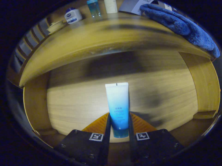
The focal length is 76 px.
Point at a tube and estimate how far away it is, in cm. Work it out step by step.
Location: (118, 103)
Edge pixels: (109, 111), (129, 109)
Apparent span = sqrt((129 - 109)**2 + (111 - 109)**2) = 20 px
Physical span ~ 3.6 cm
Depth = focal length * physical span / apparent span = 76 * 3.6 / 20 = 13.7 cm
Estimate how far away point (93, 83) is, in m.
0.182
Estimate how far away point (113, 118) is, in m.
0.128
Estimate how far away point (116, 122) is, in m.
0.126
